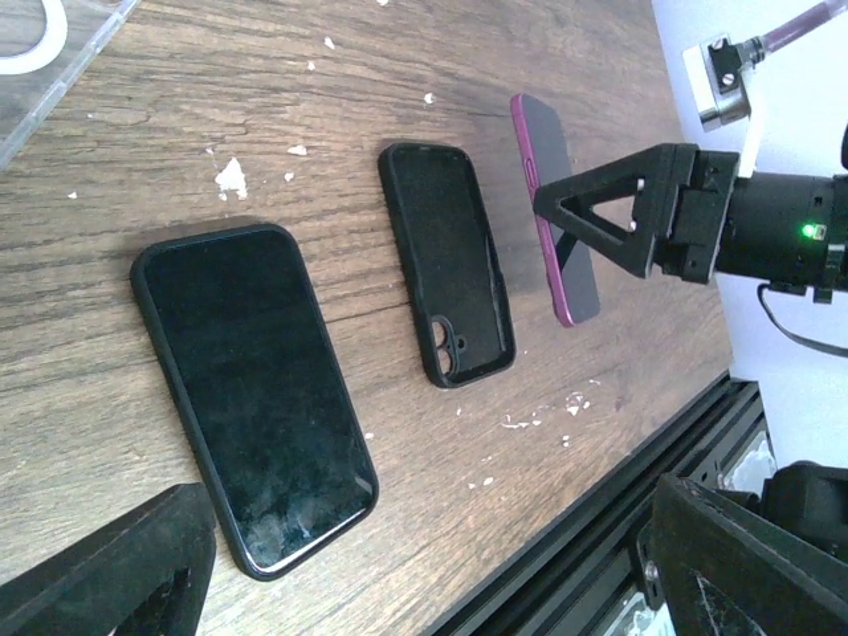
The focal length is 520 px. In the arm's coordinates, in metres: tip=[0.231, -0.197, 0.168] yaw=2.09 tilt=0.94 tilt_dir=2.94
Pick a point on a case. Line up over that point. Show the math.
Case: at (447, 260)
Going straight down, the gripper lands at: (173, 470)
Offset right in the image ≈ 0.149 m
Offset up in the image ≈ 0.122 m
Image right, in the arm's axes = (cos(yaw), sin(yaw)) = (cos(2.09), sin(2.09)) = (-0.496, 0.868)
Image up, in the arm's axes = (-sin(yaw), cos(yaw)) = (-0.868, -0.496)
Move = offset right · image right + offset up · image up = 0.149 · (-0.496, 0.868) + 0.122 · (-0.868, -0.496) = (-0.180, 0.069) m
Target = tip + move = (0.231, -0.197) + (-0.180, 0.069) = (0.051, -0.128) m
Distance to move = √((-0.180)² + 0.069²) = 0.193 m
Already lined up (within 0.02 m)? 0.193 ≥ 0.02, so no
